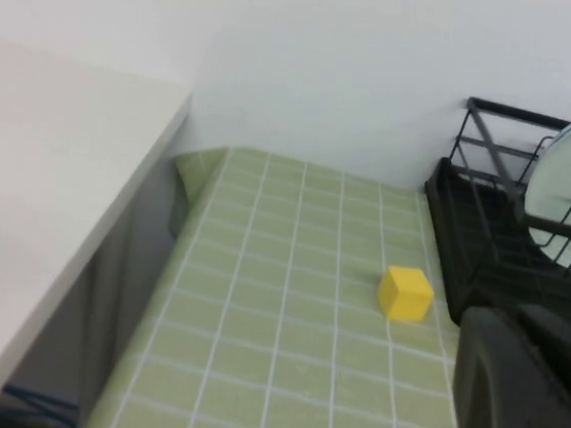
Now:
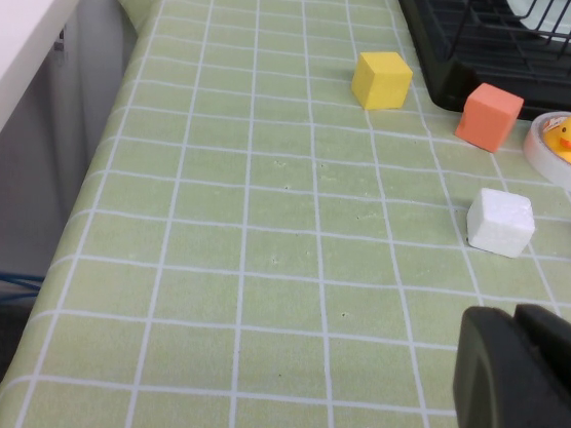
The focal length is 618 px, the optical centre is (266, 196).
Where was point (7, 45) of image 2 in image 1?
[80, 225]
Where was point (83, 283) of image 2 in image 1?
out of view
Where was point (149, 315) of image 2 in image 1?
out of view
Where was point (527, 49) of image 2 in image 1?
[544, 281]
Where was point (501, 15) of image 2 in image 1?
[522, 240]
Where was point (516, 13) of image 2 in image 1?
[536, 241]
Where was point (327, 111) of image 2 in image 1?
[351, 316]
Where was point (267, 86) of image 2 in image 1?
[299, 282]
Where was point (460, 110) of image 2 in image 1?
hidden
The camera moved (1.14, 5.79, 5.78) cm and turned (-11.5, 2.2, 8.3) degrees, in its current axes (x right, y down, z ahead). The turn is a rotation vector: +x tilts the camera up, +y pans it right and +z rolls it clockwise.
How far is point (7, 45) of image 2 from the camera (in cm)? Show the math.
In image 1: (80, 225)
Lens distortion: small
Without the rotation = (80, 225) rotated by (11.5, -2.2, -8.3) degrees = (50, 129)
Shift in y = 129 - 45 = 84 px
Pixels from centre = 129 - 196 = -67 px
Depth = (focal length * move down - pixels from centre * move ahead) / shift = (618 * 5.79 - (-67) * 5.78) / 84 = (3578.22 - (-387.26)) / 84 = 3965.48 / 84 = 47.2 cm
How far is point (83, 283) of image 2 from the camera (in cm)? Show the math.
In image 1: out of view, so can't triangulate
Estimated depth: about 36.6 cm
